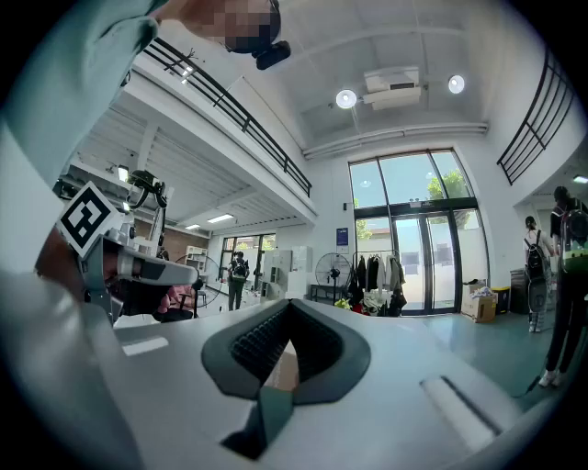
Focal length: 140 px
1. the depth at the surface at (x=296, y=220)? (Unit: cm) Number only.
406
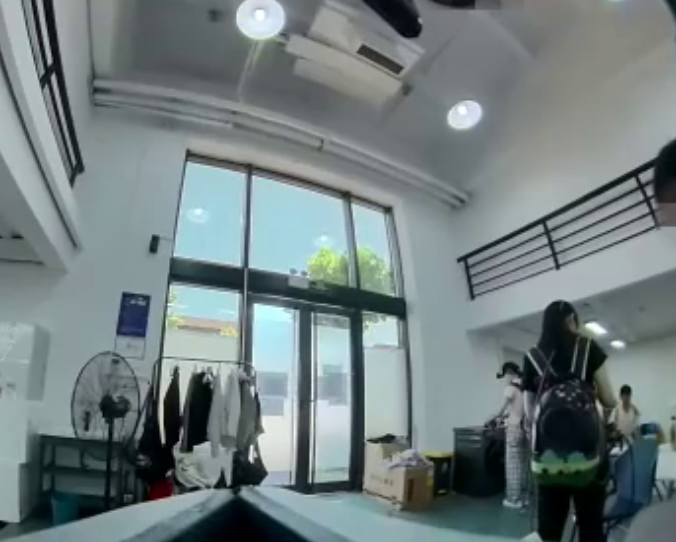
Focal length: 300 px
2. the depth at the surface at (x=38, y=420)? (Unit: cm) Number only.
132
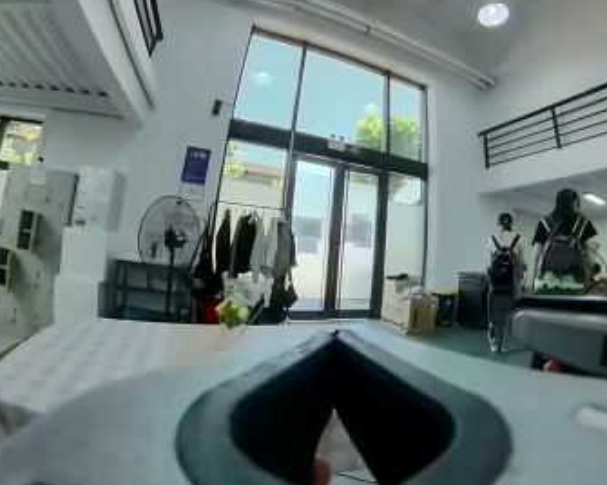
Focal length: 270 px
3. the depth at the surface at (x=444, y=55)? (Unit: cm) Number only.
372
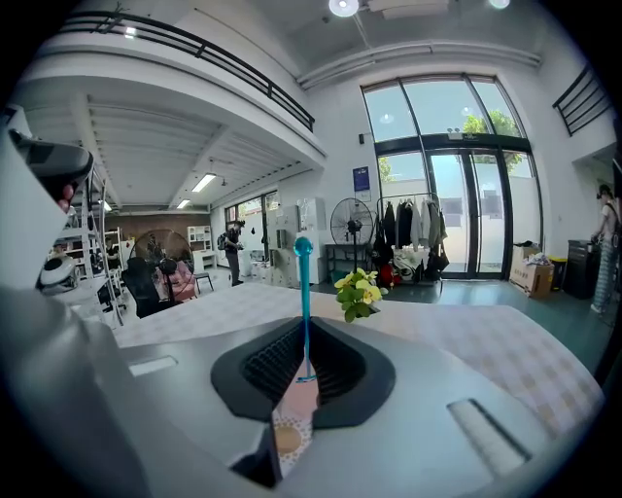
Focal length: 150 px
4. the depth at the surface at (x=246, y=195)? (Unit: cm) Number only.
426
